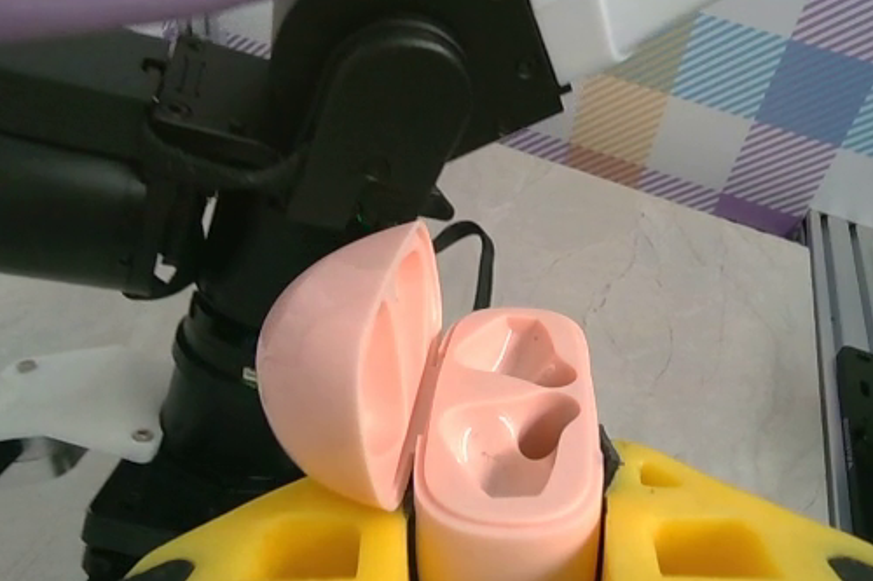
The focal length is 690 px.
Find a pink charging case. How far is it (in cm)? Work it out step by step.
Location: (481, 412)
Opposite edges: (323, 259), (593, 579)
Span in pixels = sqrt((593 - 323)^2 + (579 - 259)^2) = 419 px
Actual span: about 4.4 cm
Depth = focal length * actual span / span in pixels = 690 * 4.4 / 419 = 7.2 cm
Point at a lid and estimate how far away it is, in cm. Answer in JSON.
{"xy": [348, 337], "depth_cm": 6.6}
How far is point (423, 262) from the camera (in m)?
0.098
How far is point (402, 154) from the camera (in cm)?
16.2
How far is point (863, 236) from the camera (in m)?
0.697
